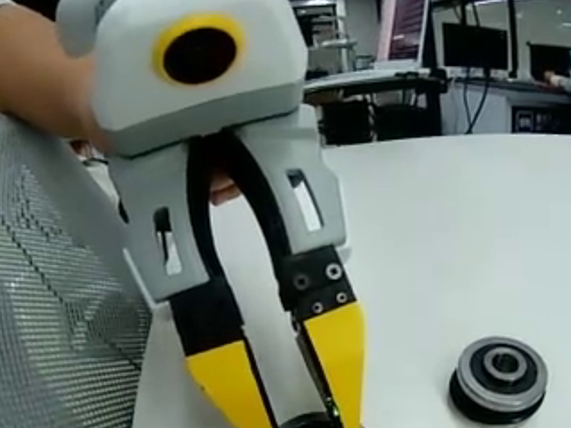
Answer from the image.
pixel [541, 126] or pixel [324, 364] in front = Pixel [324, 364].
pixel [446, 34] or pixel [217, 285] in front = Pixel [217, 285].
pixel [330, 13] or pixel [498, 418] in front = Pixel [498, 418].
